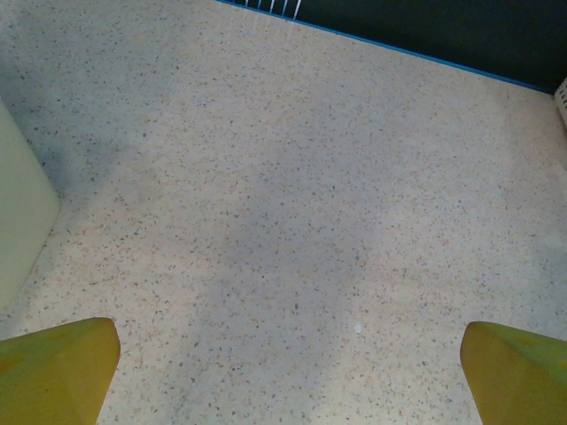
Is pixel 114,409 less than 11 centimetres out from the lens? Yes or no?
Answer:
No
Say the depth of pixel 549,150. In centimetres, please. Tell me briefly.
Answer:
Looking through the camera, pixel 549,150 is about 52.1 centimetres away.
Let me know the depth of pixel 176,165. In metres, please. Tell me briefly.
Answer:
Pixel 176,165 appears at a camera distance of 0.353 metres.
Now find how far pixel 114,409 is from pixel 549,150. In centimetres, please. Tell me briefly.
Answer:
The vector from pixel 549,150 to pixel 114,409 has a length of 64.2 centimetres.
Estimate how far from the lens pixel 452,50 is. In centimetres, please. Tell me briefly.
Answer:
The depth of pixel 452,50 is 55.8 centimetres.
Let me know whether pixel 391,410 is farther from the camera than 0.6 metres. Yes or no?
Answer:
No
